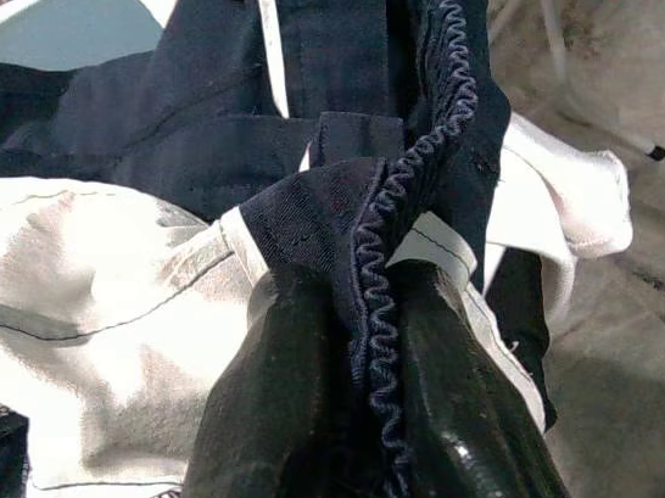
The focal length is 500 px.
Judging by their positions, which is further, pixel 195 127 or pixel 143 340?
pixel 195 127

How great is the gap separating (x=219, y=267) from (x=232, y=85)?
94 mm

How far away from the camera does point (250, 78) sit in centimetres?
17.4

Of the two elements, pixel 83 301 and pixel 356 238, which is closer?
pixel 356 238

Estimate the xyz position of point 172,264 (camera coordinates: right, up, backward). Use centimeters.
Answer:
(-3.6, -0.4, -11.1)

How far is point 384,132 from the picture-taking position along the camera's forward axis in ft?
0.493

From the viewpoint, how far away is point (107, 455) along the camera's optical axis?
9.6cm

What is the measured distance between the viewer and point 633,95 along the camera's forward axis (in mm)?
1074

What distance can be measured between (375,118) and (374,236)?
86 millimetres

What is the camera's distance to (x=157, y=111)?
19.4 centimetres

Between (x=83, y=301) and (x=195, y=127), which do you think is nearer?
(x=83, y=301)

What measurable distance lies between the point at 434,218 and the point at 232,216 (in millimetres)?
46

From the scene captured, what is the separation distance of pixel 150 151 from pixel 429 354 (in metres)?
0.162

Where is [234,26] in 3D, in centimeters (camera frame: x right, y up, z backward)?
(-3.5, 7.9, -17.5)

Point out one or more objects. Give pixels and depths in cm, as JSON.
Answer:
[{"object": "dark navy garment", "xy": [323, 127], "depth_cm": 16.0}]

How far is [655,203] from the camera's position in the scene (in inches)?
36.60

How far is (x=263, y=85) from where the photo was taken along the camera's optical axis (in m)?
0.174

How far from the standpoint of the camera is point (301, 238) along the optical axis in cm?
9.5
